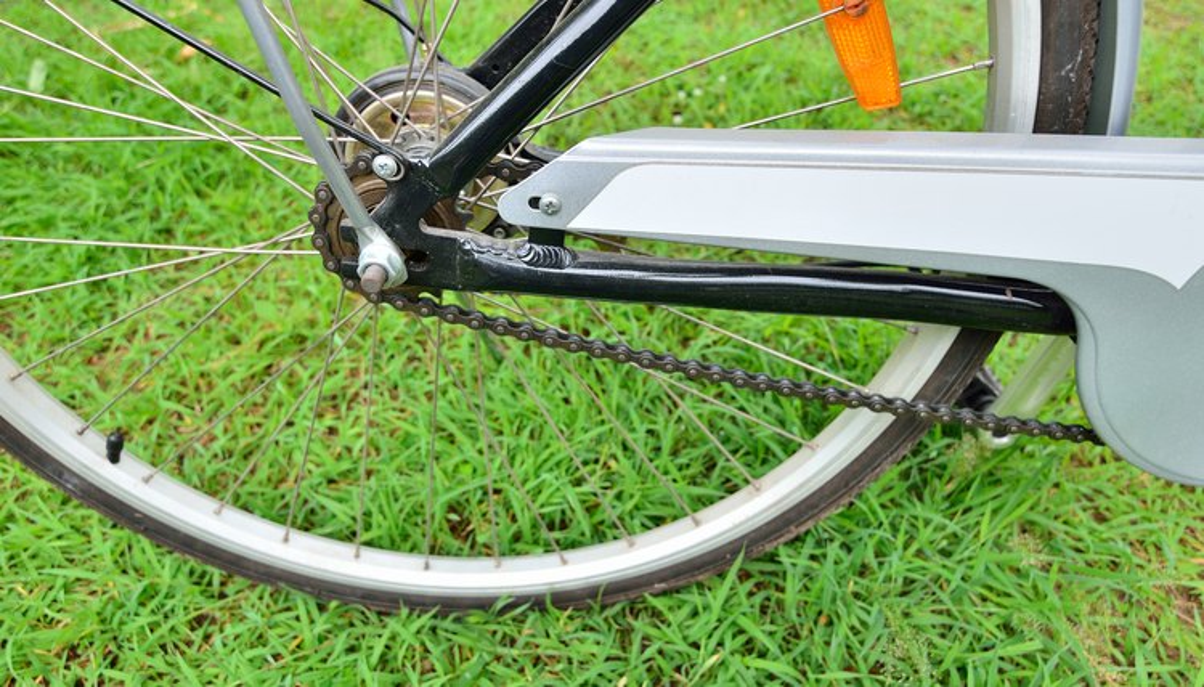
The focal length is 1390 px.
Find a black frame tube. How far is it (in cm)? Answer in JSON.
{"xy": [753, 288], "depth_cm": 65.2}
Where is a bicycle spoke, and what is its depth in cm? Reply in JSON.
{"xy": [687, 68], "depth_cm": 70.9}
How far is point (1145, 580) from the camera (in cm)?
83.9
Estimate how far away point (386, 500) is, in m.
0.879
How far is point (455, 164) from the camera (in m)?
0.634
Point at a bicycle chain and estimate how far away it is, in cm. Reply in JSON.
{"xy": [683, 365], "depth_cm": 69.8}
